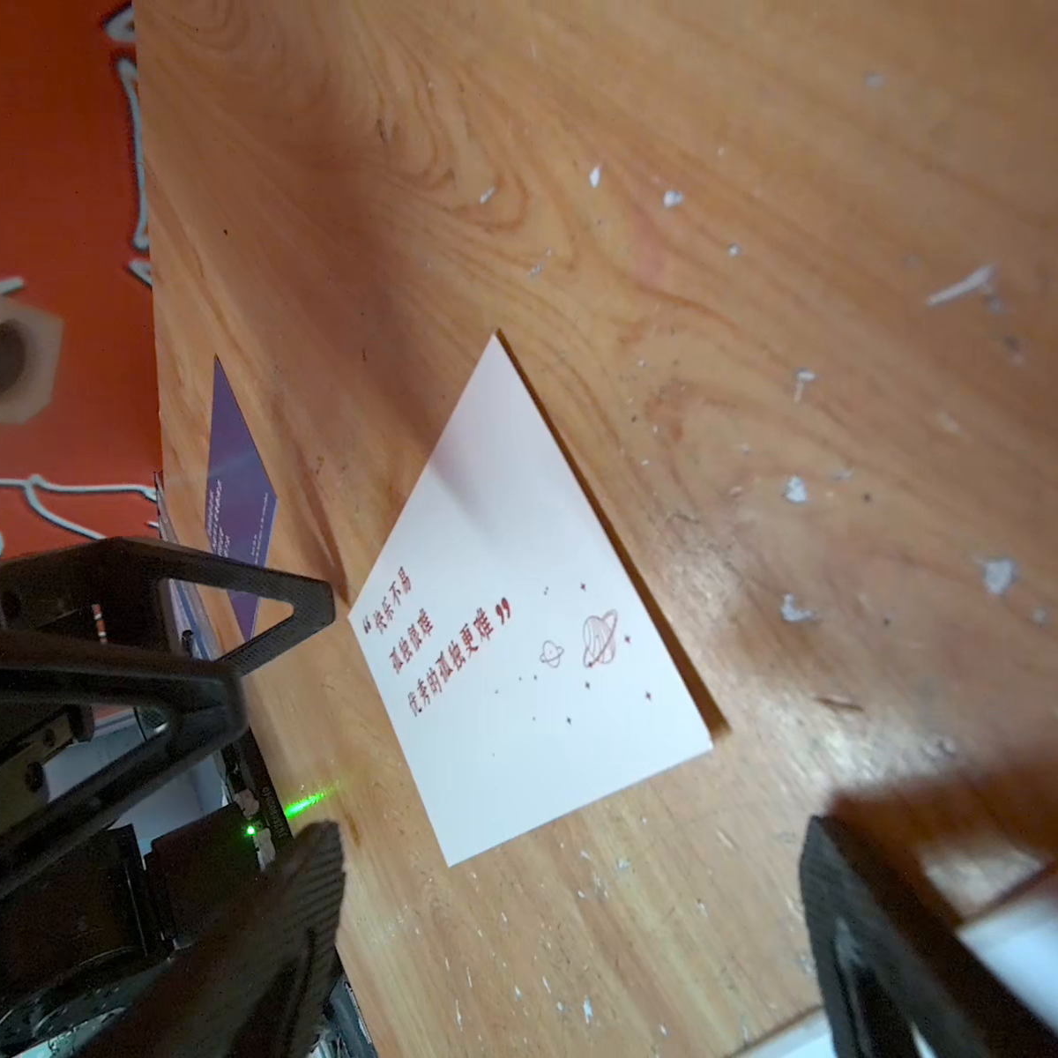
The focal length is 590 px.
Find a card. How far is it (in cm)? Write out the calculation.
Location: (532, 689)
Endpoints: (427, 465), (581, 806)
Size in the image = sqrt((581 - 427)^2 + (806 - 465)^2) = 374 px
True size: about 9.6 cm
Depth = focal length * true size / size in the image = 590 * 9.6 / 374 = 15.1 cm
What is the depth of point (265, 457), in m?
0.286
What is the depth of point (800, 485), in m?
0.092
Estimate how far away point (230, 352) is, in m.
0.300
